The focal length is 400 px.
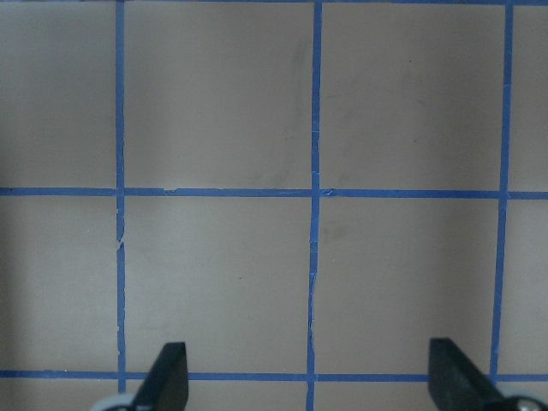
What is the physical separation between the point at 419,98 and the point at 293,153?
0.171 metres

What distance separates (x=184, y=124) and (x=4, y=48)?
0.788ft

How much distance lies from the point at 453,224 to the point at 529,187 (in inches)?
4.20

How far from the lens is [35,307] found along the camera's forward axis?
50.6 centimetres

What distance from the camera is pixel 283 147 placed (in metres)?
0.496

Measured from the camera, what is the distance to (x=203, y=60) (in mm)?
488

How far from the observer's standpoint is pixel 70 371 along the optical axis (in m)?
0.511

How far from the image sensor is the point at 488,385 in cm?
11.3

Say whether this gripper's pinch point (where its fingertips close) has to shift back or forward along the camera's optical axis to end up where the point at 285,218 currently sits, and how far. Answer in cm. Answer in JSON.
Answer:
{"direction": "forward", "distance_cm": 34.1}

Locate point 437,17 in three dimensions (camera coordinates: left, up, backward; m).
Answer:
(-0.200, 0.233, -0.486)

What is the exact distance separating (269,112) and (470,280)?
33.3 centimetres

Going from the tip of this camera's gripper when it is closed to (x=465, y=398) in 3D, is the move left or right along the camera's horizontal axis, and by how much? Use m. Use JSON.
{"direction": "right", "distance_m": 0.044}

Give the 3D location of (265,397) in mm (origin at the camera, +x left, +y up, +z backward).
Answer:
(12, -247, -515)

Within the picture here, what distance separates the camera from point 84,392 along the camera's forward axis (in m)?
0.513

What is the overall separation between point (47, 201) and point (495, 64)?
58.4 centimetres

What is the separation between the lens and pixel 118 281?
0.504 meters

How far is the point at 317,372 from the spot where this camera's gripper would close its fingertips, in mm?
388

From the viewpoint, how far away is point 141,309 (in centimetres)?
50.7

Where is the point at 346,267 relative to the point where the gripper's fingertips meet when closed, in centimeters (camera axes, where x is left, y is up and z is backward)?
(-7.8, -1.9, -34.5)

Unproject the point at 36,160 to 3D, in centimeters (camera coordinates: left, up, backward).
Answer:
(29.8, 5.8, -49.5)

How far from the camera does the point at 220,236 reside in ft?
1.648

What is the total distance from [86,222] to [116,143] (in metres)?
0.106
